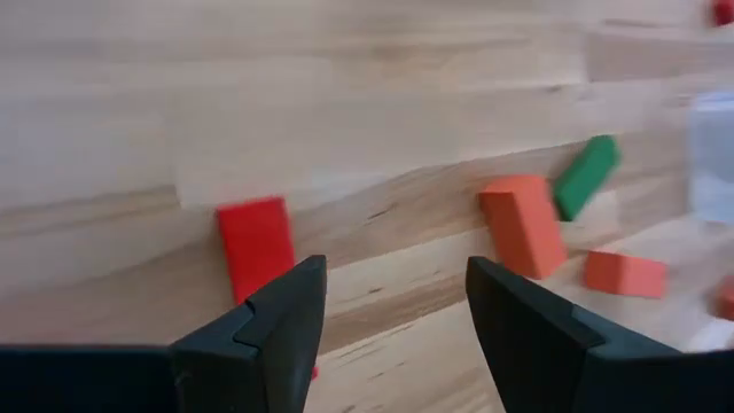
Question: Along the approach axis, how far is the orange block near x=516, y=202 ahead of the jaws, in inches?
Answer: 4.3 inches

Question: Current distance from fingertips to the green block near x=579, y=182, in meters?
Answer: 0.211 meters

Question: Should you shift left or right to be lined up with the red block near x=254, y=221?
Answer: Left

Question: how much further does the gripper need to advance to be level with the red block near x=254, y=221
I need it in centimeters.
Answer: 5.8 centimeters

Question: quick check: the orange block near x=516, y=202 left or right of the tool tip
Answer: Right

